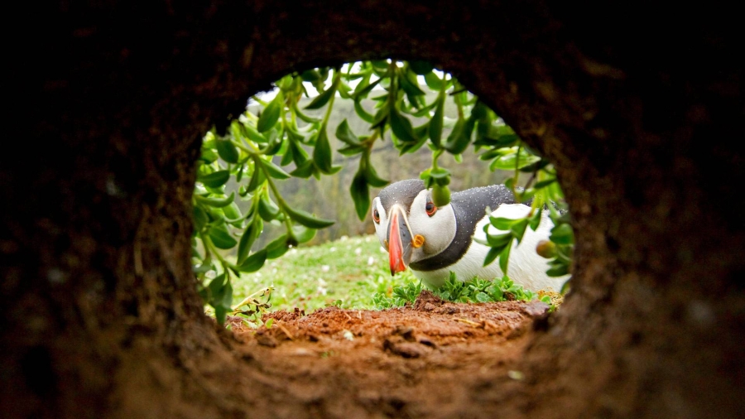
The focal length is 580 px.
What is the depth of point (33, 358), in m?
0.170
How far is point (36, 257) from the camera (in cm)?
17.8
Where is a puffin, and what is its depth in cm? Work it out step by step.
Pixel: (456, 235)
Edges: (372, 214), (567, 275)
Span in the image = √((567 − 372)² + (275 − 214)²) = 204 px
Real span ≈ 16.5 cm
Distance from the camera = focal length × real span / span in the image = 580 × 16.5 / 204 = 46.9 cm
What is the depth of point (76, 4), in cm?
18.7
